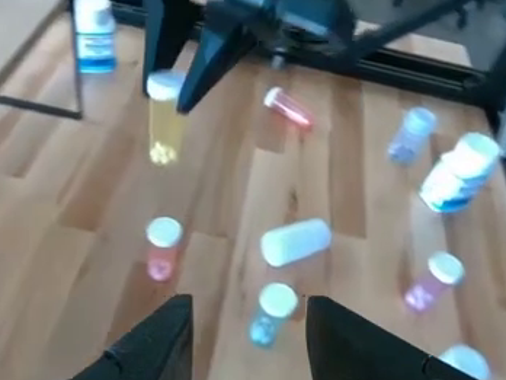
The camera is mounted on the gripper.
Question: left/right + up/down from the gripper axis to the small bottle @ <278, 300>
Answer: 3.6 centimetres right, then 11.0 centimetres down.

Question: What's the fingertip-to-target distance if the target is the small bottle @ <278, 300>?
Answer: 24.9 centimetres.

